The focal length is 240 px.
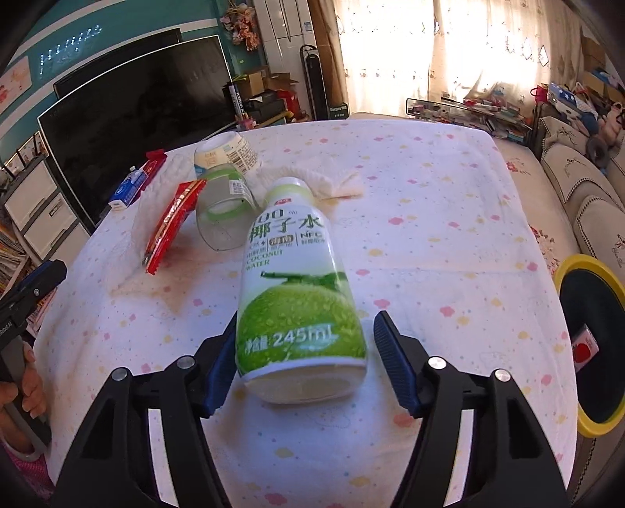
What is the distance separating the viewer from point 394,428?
0.090 m

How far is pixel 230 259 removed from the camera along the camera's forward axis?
0.607ft

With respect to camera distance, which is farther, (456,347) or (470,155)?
(470,155)

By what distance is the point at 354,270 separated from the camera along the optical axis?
15.8 centimetres

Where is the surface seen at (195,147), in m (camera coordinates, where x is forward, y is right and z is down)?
(0.362, -0.204, -0.192)

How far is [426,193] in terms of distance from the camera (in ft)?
0.656

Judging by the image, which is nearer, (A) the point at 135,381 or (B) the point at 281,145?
(A) the point at 135,381

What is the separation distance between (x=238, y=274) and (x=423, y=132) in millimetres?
278

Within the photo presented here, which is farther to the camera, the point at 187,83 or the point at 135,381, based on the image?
the point at 187,83

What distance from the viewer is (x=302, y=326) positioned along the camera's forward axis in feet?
0.257

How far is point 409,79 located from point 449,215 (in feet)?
8.511

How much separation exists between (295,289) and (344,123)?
0.288 metres

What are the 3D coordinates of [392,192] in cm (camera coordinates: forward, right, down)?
(20.7, 7.6, -5.8)

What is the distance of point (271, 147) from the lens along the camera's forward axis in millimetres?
303

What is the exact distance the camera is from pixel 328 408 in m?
0.103

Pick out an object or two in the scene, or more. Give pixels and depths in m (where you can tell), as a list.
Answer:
- crumpled white tissue (332,182)
- counter (449,242): 0.158 m
- paper tub (227,154): 0.236 m
- flat red foil wrapper (174,227): 0.142 m
- clear plastic cup (225,211)

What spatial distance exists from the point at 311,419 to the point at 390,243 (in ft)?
0.416

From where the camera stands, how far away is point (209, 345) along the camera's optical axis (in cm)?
8.4
